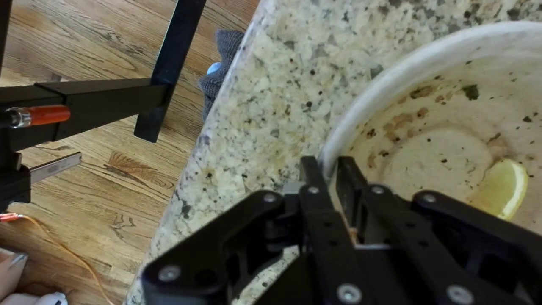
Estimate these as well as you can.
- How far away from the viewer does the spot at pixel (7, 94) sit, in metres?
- I'd estimate 0.391 meters.
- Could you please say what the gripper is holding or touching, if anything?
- The gripper's fingers are at the rim of the white bowl.
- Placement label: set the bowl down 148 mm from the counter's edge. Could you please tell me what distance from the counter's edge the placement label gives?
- 148 mm
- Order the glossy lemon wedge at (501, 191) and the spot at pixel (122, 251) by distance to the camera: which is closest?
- The glossy lemon wedge at (501, 191), by the look of it.
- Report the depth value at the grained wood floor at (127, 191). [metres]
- It's about 1.234 meters away.
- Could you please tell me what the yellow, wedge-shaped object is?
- A lemon wedge
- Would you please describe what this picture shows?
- A black robot gripper reaches over a speckled stone countertop to the rim of a stained white bowl with a lemon wedge inside, with a wooden floor below.
